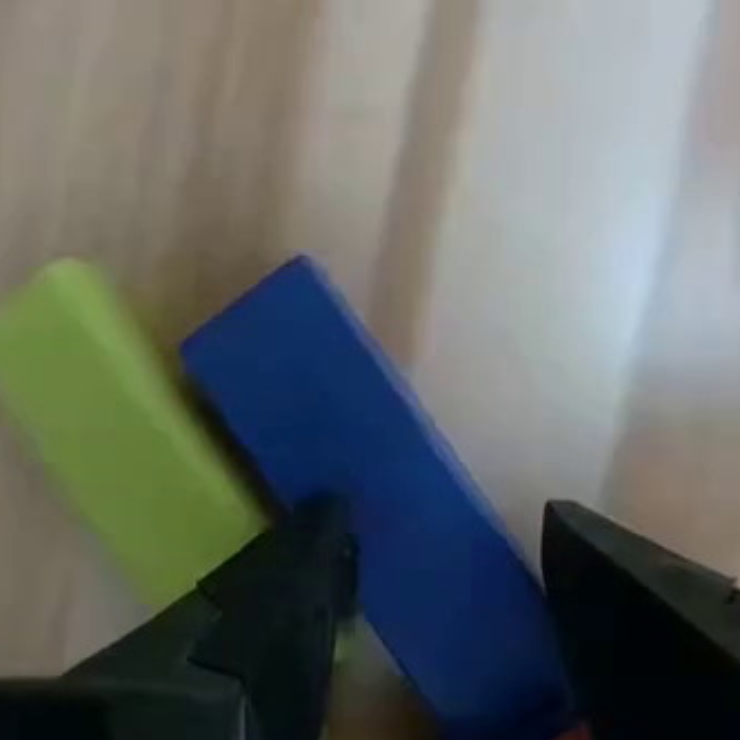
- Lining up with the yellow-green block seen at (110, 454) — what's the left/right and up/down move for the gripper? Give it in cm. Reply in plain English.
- Aligning the claw with the yellow-green block seen at (110, 454) in the gripper frame takes 5.0 centimetres to the left and 1.1 centimetres up.
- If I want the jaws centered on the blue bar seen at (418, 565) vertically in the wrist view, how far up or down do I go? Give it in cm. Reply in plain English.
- The up/down offset of the blue bar seen at (418, 565) from the tool axis, in the tool frame, is 0.3 centimetres down.
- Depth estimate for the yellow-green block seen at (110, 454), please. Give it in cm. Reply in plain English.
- The yellow-green block seen at (110, 454) has a depth from the camera of 10.7 centimetres.
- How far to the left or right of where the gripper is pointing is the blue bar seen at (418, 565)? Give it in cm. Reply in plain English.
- The off-center distance of the blue bar seen at (418, 565) from the gripper centerline is 0.4 centimetres to the left.
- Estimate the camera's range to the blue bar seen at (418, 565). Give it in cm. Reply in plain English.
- The distance between the lens and the blue bar seen at (418, 565) is 10.5 centimetres.
